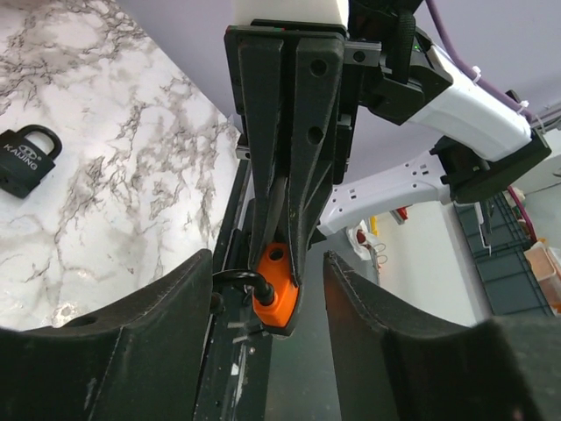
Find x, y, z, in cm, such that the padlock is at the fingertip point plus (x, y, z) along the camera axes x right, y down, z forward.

(-24.8, -6.8, 18.4)

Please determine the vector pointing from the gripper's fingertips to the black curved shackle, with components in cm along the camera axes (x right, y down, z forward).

(-26.5, -11.0, 21.5)

